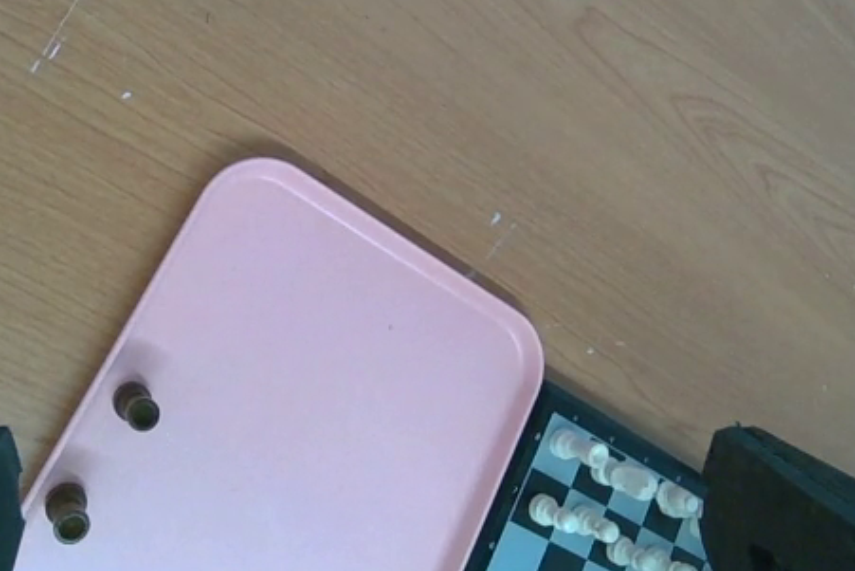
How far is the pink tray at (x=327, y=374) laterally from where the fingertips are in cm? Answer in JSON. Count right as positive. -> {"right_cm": -1.7}
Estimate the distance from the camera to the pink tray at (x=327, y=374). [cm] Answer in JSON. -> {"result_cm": 37.4}
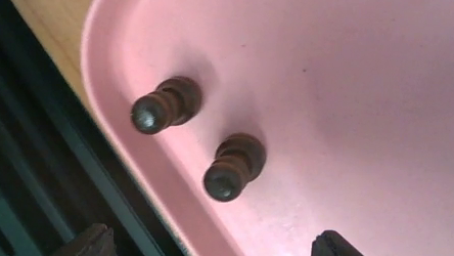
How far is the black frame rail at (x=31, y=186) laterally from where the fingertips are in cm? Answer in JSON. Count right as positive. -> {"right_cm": -7.7}
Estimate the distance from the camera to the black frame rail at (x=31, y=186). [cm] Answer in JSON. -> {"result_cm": 16.5}
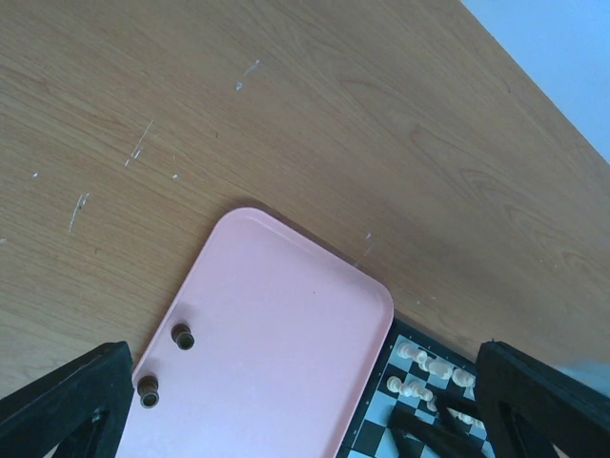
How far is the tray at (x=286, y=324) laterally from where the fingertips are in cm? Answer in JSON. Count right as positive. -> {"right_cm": -1.7}
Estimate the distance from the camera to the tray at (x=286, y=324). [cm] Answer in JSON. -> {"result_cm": 36.8}
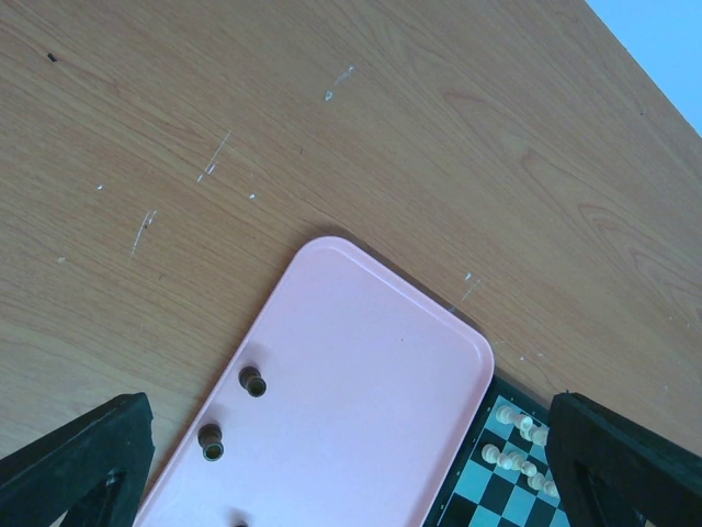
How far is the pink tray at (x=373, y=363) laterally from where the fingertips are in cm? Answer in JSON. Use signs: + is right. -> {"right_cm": 2.0}
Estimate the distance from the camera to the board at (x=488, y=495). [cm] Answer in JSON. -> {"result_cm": 39.5}
